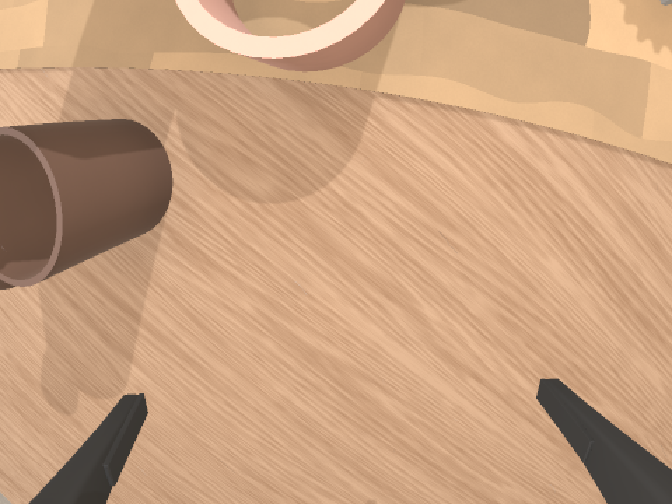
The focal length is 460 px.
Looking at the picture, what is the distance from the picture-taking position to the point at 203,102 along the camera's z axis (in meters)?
0.215

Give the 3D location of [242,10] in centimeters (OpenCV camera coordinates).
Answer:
(-4.2, -11.5, 19.7)

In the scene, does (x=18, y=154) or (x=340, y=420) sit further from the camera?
(x=340, y=420)

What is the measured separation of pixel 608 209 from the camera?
0.195 metres

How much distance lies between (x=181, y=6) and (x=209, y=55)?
51 millimetres

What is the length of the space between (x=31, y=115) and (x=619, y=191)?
1.074 ft

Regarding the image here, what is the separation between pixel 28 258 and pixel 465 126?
0.208 metres

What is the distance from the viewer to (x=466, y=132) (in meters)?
0.199

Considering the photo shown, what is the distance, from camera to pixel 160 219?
0.233 m

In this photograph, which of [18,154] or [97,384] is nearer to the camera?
[18,154]

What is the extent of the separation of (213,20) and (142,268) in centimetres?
14.7

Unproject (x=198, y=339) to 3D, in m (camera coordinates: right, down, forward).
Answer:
(-0.078, 0.050, 0.252)

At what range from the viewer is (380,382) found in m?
0.239

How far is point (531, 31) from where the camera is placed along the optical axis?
0.587 feet

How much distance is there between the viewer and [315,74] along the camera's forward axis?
7.90 inches

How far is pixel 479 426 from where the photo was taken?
237 mm

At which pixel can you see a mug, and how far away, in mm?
(88, 186), 162 mm
